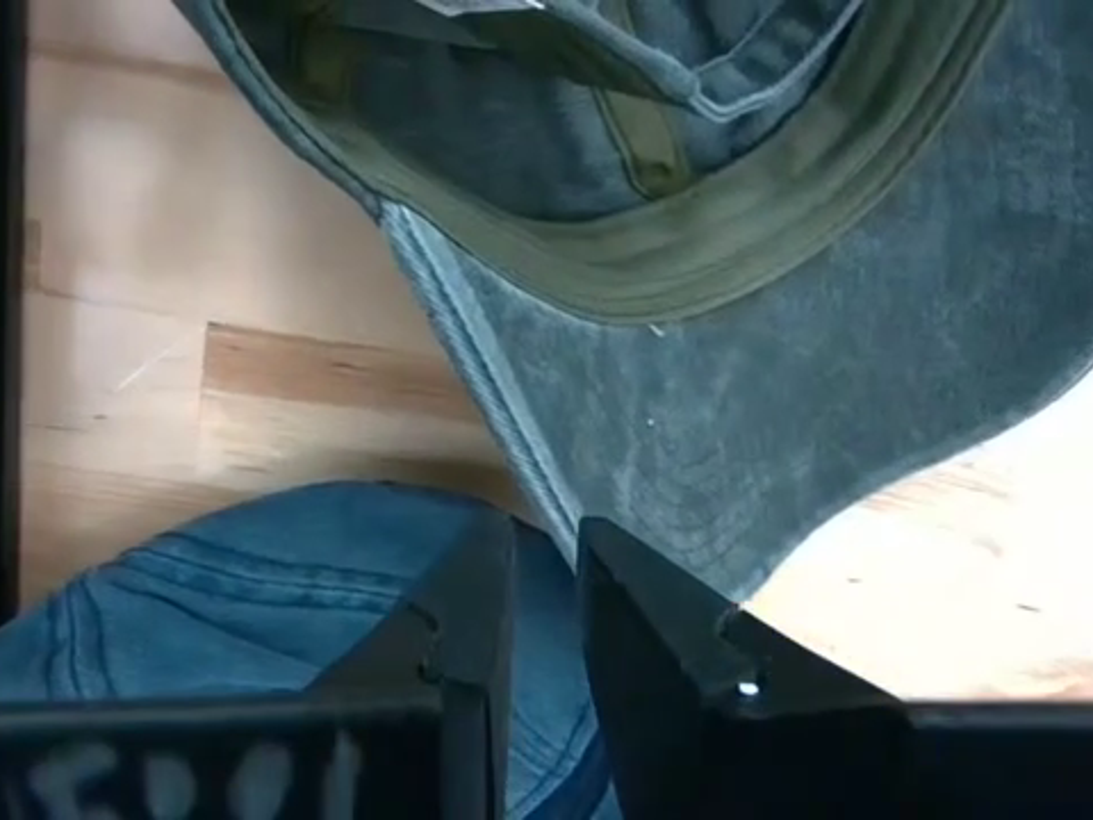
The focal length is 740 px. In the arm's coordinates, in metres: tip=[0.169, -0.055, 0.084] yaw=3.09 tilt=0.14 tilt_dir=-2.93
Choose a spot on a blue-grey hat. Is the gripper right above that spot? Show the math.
Blue-grey hat: at (265, 604)
Where the gripper would land: (514, 459)
Offset right in the image ≈ -0.057 m
Offset up in the image ≈ -0.051 m
Image right, in the arm's axes = (cos(yaw), sin(yaw)) = (cos(3.09), sin(3.09)) = (-0.999, 0.052)
Image up, in the arm's axes = (-sin(yaw), cos(yaw)) = (-0.052, -0.999)
Move = offset right × image right + offset up × image up = -0.057 × (-0.999, 0.052) + (-0.051) × (-0.052, -0.999) = (0.060, 0.048) m
Goal = tip + move = (0.169, -0.055) + (0.060, 0.048) = (0.229, -0.007) m
Length of the move = √(0.060² + 0.048²) = 0.077 m
Lined up (within 0.02 m)? 0.077 ≥ 0.02, so no
